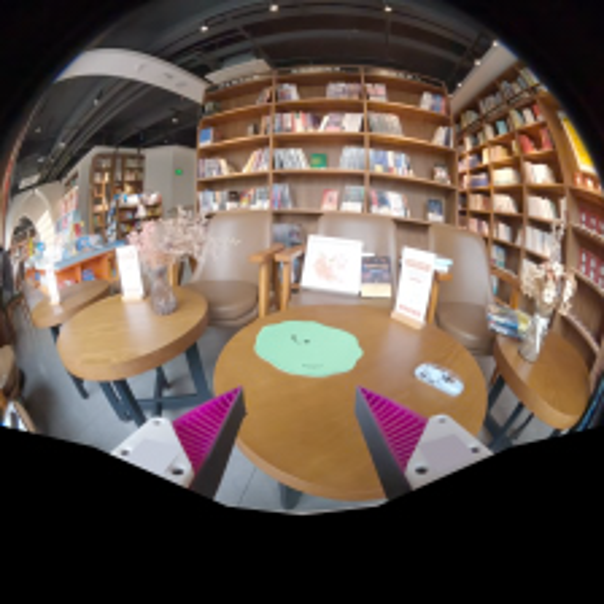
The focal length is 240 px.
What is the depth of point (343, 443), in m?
0.298
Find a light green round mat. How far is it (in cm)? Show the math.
Position in the image: (308, 346)
Endpoints: (254, 349), (359, 349)
Apparent size = 359 - 254 = 105 px
Real size ≈ 24.5 cm
Depth = focal length × real size / apparent size = 240 × 24.5 / 105 = 56.0 cm
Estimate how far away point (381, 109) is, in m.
1.547
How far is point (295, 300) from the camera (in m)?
1.070
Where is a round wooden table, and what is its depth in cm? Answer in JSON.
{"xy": [297, 419], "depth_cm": 34.5}
